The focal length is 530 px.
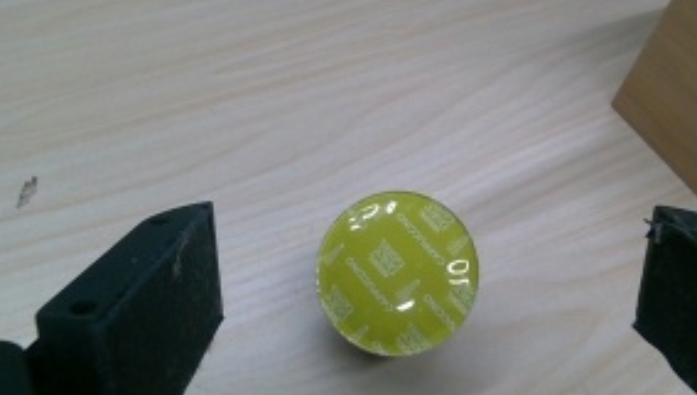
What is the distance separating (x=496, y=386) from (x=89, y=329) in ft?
0.51

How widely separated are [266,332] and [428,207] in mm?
76

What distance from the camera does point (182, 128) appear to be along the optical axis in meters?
0.25

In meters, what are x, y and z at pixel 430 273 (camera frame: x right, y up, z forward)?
(0.026, -0.024, 0.167)

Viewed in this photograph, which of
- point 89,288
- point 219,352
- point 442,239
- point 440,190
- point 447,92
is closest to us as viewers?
point 89,288

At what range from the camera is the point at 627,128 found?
255mm

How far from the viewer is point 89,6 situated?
1.002 ft

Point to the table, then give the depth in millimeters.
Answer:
(234,60), 281 millimeters

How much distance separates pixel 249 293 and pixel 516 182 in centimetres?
12.5

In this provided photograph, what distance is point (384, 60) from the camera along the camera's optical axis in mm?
282

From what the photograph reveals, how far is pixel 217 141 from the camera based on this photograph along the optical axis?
0.817ft

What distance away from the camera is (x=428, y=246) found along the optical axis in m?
0.17

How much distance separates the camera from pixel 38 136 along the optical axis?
0.25 meters

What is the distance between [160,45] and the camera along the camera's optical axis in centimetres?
28.6

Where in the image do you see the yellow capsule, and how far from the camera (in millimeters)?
(398,273), 168 millimeters

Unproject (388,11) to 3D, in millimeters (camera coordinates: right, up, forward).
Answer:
(24, 107, 306)

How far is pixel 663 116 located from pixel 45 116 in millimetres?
286

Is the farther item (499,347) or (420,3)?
(420,3)

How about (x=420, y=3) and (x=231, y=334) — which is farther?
(x=420, y=3)
